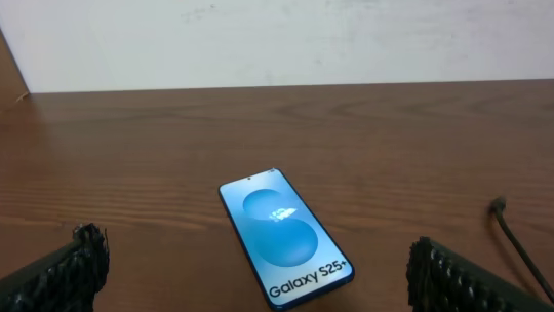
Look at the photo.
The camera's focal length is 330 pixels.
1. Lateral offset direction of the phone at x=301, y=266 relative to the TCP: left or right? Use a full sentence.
For alignment with the phone at x=301, y=266, the direction of travel is right.
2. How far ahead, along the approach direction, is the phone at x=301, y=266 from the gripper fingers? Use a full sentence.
Along the tool axis, the phone at x=301, y=266 sits beyond the tool tip by 132 mm.
